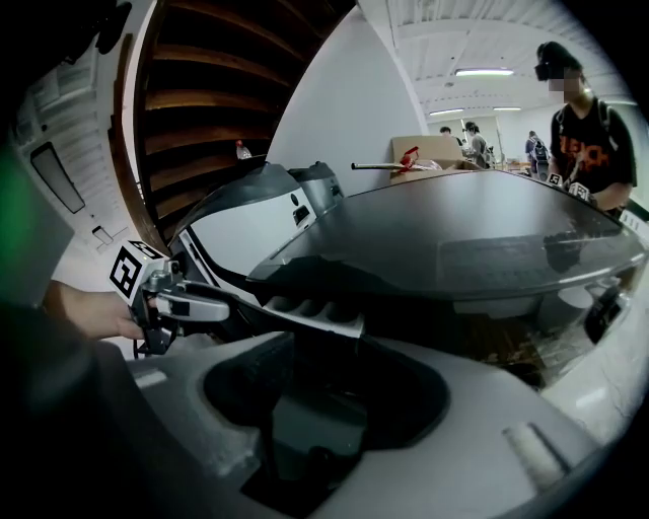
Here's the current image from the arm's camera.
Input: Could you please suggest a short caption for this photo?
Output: Wide-angle gripper view of a workroom
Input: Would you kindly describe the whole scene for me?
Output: This is a fisheye view of a bright indoor room with white walls and ceiling lights, and a dark, glossy surface in the middle with a cardboard box behind it. On the left, a hand is near a device bearing a black-and-white marker cube, with dark wooden slats above. On the right stands a person in a dark T-shirt with orange lettering and a device on their head, and other people are in the background.
Input: How distant is the point at 253,186 from the point at 309,311?
Output: 45.7 cm
Input: Which sits further from the lens, the point at 309,311 or the point at 204,279?
Output: the point at 204,279
